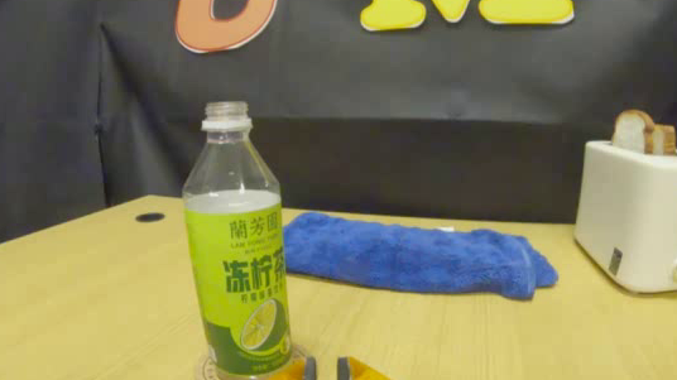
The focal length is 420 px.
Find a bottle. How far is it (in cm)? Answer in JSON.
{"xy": [231, 190], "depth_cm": 22.4}
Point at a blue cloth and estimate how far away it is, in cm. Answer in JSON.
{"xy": [388, 256], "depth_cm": 47.1}
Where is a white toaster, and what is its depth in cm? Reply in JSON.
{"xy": [652, 193], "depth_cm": 30.9}
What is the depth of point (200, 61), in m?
0.808
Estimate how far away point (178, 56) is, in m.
0.828
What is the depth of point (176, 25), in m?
0.827
